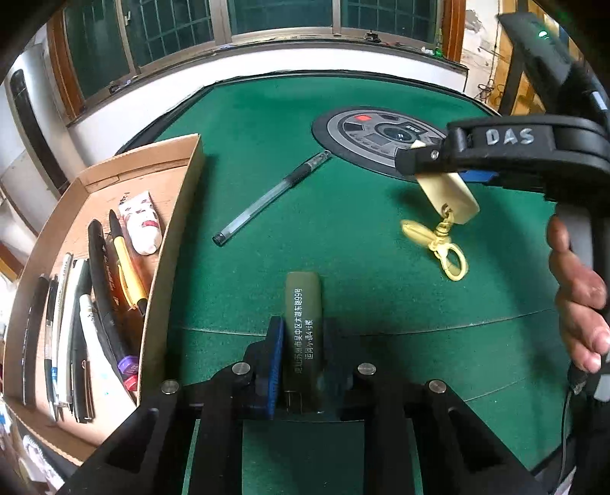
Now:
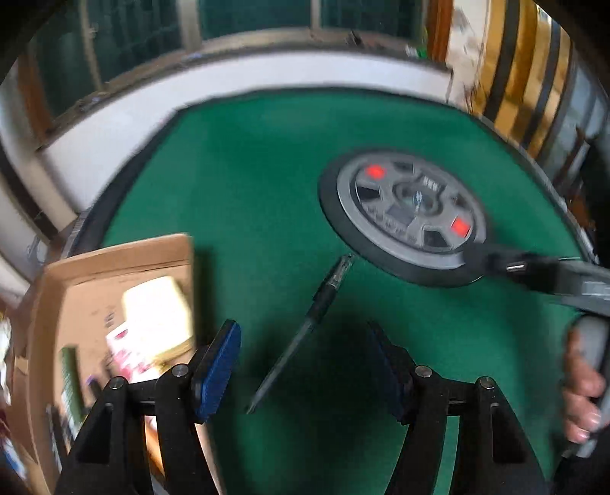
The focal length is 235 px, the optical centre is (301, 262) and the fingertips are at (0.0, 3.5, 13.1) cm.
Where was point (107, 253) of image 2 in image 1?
[133, 153]
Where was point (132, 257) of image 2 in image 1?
[154, 155]
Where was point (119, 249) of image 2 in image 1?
[144, 149]
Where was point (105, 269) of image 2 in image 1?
[128, 169]
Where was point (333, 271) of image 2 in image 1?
[310, 158]
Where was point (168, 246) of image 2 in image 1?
[186, 142]
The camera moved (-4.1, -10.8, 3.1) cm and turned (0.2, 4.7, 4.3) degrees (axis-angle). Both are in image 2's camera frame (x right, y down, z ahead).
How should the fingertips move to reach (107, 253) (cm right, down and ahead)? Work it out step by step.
Same point in image 1: (133, 153)
Lens distortion: too large to triangulate
Depth by eye ≈ 16.2 cm
Right of the camera ≈ -18.0 cm
Down from the camera ≈ -0.8 cm
From the fingertips = (right, down, depth) − fingertips = (-18.0, -0.8, 16.2) − (0.0, 3.5, 13.1) = (-18.0, -4.3, 3.1) cm
Between the fingers? no
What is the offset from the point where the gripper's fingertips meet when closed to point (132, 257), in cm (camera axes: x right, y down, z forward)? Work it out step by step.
Same point in image 1: (154, 155)
Lens distortion: too large to triangulate
Depth by eye ≈ 17.5 cm
Right of the camera ≈ -15.6 cm
Down from the camera ≈ -0.4 cm
From the fingertips = (right, down, depth) − fingertips = (-15.6, -0.4, 17.5) − (0.0, 3.5, 13.1) = (-15.6, -3.9, 4.4) cm
Between the fingers? no
